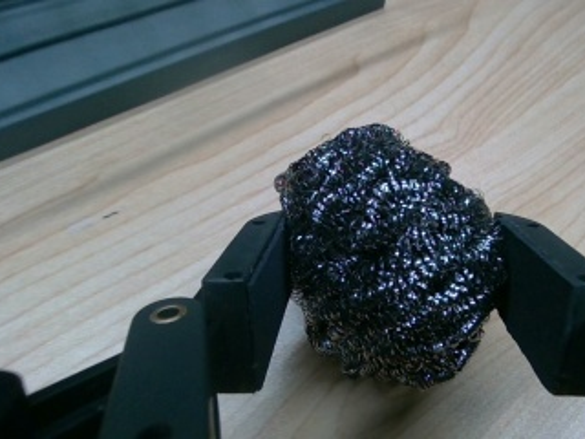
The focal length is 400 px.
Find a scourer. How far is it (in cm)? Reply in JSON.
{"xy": [397, 264], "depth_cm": 7.1}
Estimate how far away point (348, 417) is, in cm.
10.7
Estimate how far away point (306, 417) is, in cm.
10.6
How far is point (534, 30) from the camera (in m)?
0.234
